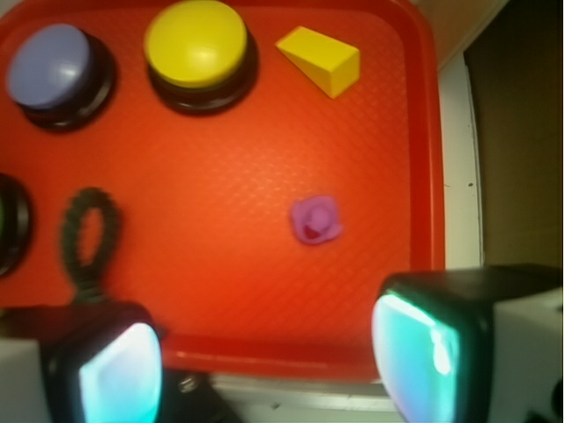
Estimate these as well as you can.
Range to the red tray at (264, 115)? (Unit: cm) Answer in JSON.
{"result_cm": 25.2}
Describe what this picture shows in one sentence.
A gripper's two fingers are above a red tray holding round domed buttons with black bases, a wedge-shaped block, a dark looped object and a small purple object.
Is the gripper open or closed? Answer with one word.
Open
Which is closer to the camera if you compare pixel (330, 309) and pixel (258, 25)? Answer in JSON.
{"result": "pixel (330, 309)"}
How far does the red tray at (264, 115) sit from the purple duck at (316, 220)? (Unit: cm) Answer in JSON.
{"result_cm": 10.3}
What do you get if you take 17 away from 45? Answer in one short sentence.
Taking 17 away from 45 leaves 28.
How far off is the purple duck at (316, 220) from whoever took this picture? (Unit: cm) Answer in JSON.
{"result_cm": 23.0}
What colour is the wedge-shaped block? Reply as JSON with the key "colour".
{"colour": "yellow"}
